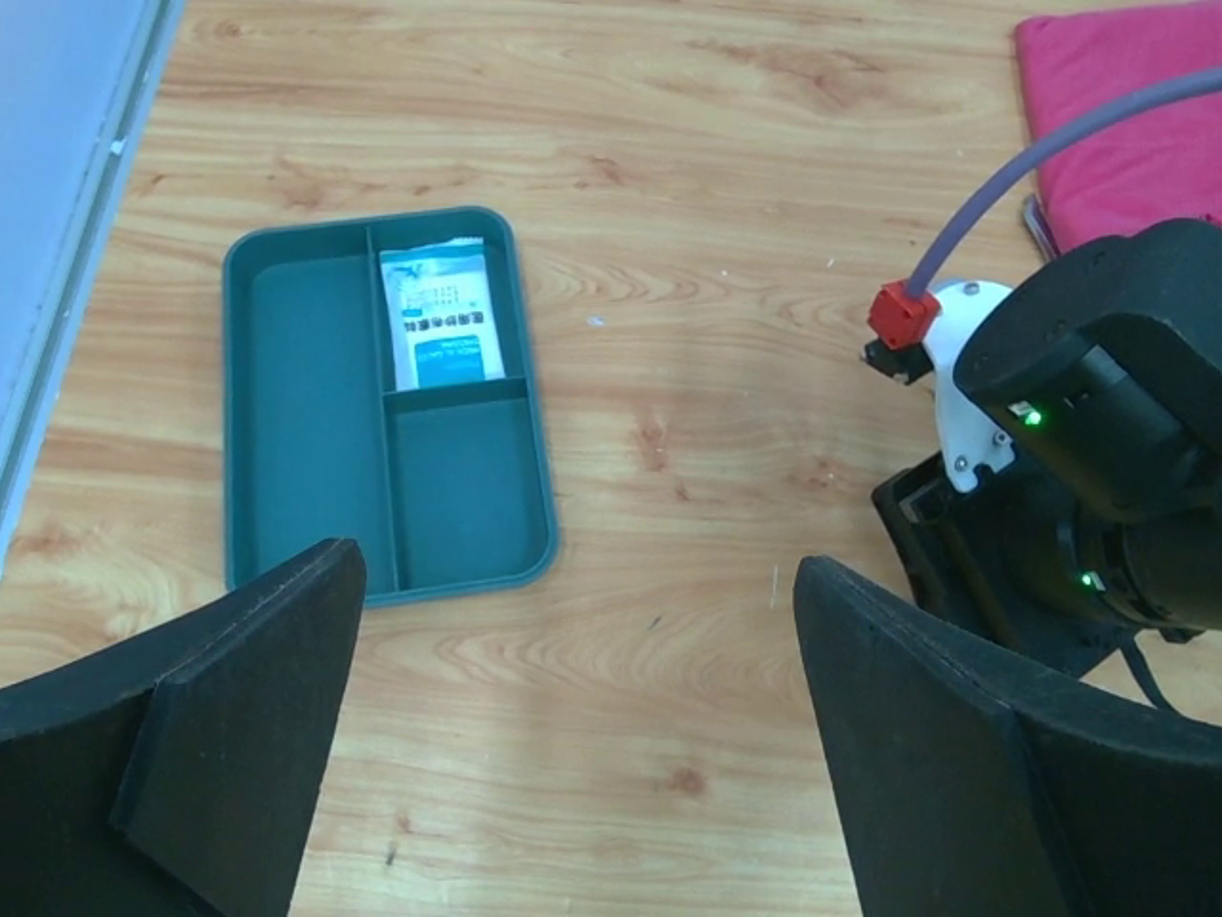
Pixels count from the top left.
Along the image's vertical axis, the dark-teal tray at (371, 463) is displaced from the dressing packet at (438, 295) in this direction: down.
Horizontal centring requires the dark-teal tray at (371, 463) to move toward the right.
